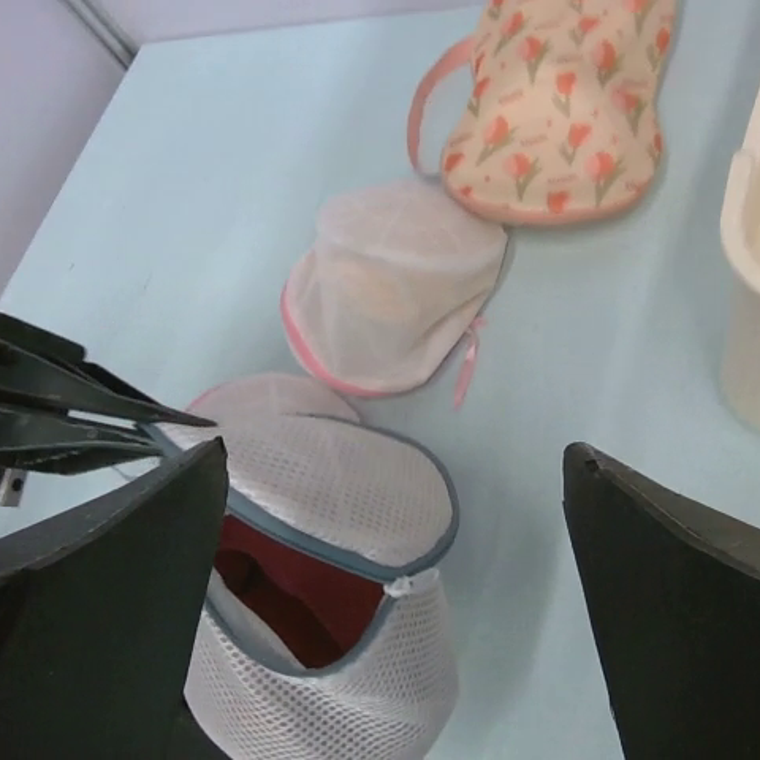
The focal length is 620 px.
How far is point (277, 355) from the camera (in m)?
0.578
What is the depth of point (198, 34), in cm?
84.6
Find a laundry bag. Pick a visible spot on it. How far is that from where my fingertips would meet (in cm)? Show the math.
Where the fingertips would meet: at (393, 454), depth ≈ 14.9 cm
Laundry bag: at (396, 277), depth ≈ 47.0 cm
Ahead = object depth - fingertip depth = 47.0 - 14.9 = 32.1 cm
Right of the fingertips ≈ 0.0 cm
Down from the fingertips ≈ -9.8 cm
Straight-line distance = √(ahead² + right² + down²) = √(32.1² + 0.0² + (-9.8)²) = 33.6 cm
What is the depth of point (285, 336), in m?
0.584
